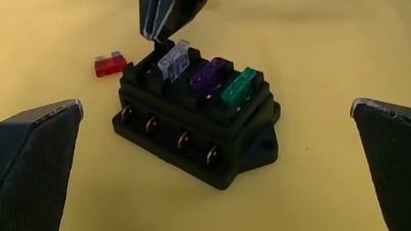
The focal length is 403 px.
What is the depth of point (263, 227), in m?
0.14
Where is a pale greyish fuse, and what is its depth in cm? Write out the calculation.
Location: (173, 59)
Edge pixels: (162, 75), (189, 47)
Size in the image = √((189 - 162)² + (75 - 47)²) = 39 px
Real size ≈ 1.7 cm
Depth = focal length × real size / size in the image = 403 × 1.7 / 39 = 17.6 cm
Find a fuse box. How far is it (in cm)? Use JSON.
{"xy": [196, 118], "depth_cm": 15.4}
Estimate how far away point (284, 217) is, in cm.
14.4
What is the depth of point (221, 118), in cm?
14.8
